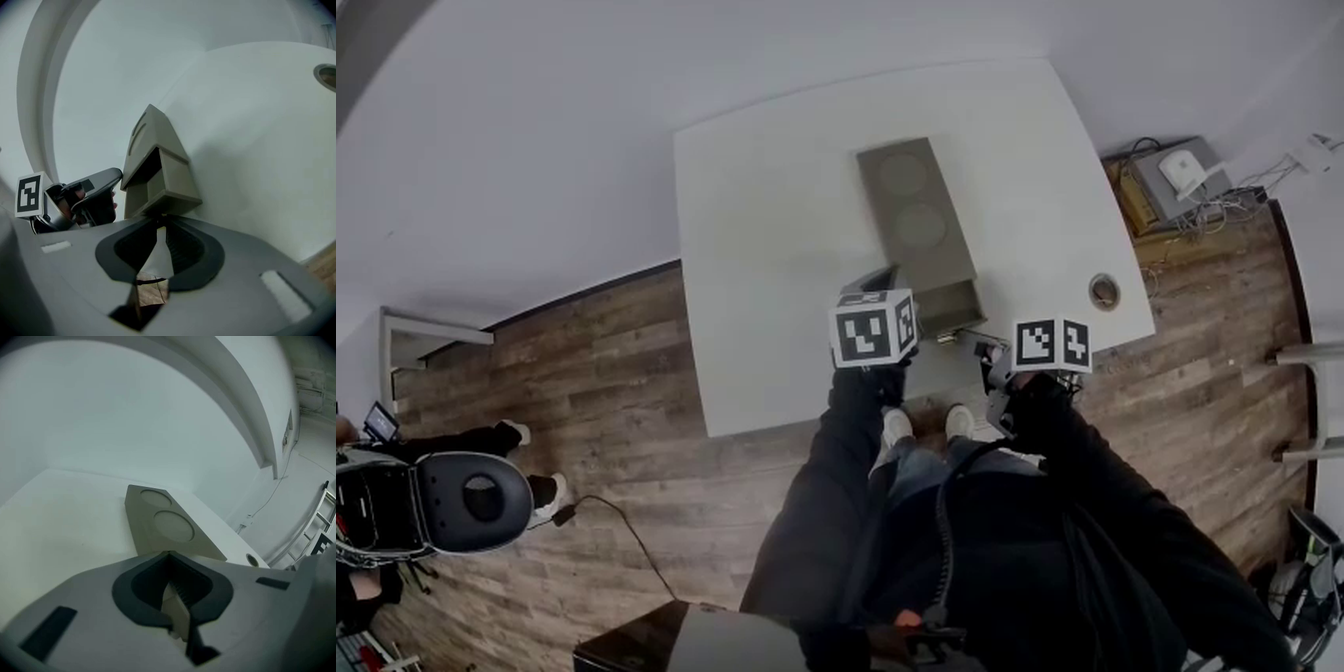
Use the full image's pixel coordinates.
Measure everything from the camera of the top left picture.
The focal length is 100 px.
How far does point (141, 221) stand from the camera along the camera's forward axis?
0.281 ft

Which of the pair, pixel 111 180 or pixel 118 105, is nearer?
pixel 111 180

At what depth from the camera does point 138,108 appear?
457mm

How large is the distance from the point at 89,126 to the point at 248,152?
71.4 centimetres

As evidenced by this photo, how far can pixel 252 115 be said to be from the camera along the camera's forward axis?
0.10 metres

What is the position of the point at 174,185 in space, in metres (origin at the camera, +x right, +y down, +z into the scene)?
(0.007, 0.020, 0.106)

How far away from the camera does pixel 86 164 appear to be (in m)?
0.67

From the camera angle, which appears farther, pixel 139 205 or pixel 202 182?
pixel 139 205

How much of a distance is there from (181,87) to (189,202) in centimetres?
39.9

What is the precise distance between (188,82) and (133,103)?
0.957ft

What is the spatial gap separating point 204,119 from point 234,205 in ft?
0.49

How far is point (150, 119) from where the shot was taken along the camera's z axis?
0.18 metres

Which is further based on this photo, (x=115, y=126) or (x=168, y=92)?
(x=115, y=126)

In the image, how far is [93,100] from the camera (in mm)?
373

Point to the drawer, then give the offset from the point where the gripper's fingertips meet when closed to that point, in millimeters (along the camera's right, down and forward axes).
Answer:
[167,191], offset (9, -29, -10)

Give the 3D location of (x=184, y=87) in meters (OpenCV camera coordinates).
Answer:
(0.060, -0.283, 0.290)

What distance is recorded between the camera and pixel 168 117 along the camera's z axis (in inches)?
11.59

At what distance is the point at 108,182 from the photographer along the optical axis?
14.9 centimetres
